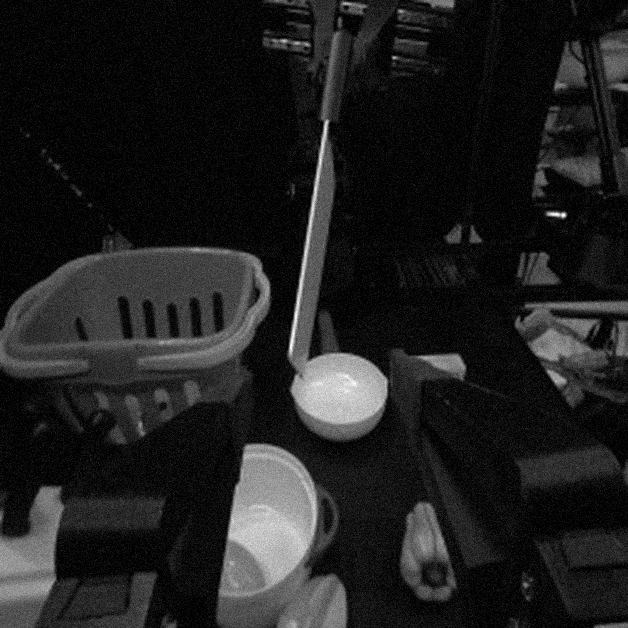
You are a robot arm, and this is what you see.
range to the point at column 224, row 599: 29 centimetres
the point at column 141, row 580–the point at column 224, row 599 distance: 25 centimetres
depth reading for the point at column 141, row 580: 7 centimetres
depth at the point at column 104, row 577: 7 centimetres
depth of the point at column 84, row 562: 7 centimetres
